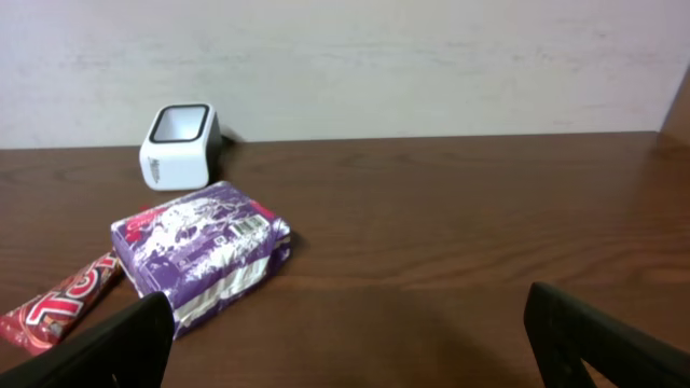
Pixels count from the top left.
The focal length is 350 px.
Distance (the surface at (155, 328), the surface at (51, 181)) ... 57.9 centimetres
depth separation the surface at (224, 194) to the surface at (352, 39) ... 18.3 centimetres
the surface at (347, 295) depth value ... 31.0 centimetres
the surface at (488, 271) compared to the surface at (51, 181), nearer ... The surface at (488, 271)
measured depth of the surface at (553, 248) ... 35.4 centimetres
